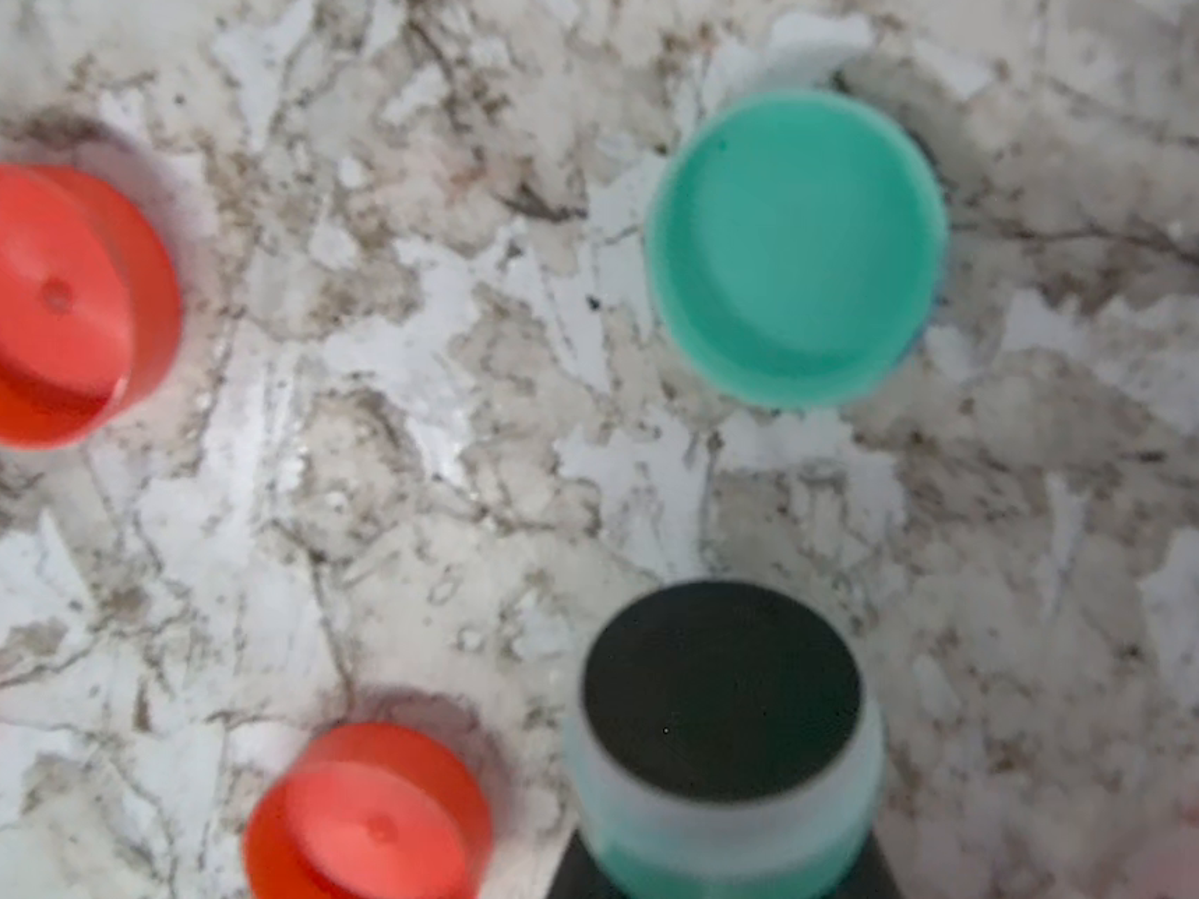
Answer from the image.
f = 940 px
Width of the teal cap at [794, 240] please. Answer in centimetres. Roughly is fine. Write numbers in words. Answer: Three centimetres.
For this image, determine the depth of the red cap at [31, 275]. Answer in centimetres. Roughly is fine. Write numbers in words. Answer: Ten centimetres.
